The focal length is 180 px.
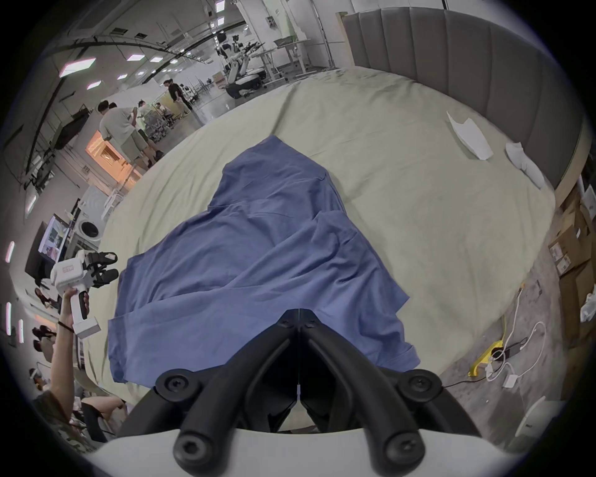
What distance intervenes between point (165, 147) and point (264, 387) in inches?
185.56

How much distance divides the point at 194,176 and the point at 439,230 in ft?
1.874

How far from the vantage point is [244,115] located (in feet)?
1.923

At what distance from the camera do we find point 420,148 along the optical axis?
0.814 ft

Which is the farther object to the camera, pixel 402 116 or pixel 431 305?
pixel 402 116

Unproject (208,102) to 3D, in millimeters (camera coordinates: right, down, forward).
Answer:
(-2598, -3974, 3710)

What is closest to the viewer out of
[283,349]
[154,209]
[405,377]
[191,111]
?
[405,377]

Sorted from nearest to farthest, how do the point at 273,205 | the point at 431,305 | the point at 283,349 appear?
the point at 283,349 → the point at 431,305 → the point at 273,205

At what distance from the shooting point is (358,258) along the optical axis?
0.187 meters

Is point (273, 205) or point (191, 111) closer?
point (273, 205)

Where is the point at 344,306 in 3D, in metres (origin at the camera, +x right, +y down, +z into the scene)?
(0.047, 0.068, 0.165)

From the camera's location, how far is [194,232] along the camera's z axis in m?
0.294

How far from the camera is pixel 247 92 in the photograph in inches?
100.52

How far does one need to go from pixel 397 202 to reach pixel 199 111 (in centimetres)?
544.8

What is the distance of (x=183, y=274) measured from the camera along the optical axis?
0.261 meters

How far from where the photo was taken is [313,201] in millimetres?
246

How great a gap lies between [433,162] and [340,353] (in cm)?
32.4

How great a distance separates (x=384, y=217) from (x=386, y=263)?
0.065 meters

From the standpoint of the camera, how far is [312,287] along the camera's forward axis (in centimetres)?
18.5

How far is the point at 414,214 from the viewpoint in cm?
20.1

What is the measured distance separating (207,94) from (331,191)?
6.608 m

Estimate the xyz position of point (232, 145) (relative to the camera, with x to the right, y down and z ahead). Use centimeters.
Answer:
(-19.1, -27.5, 45.1)
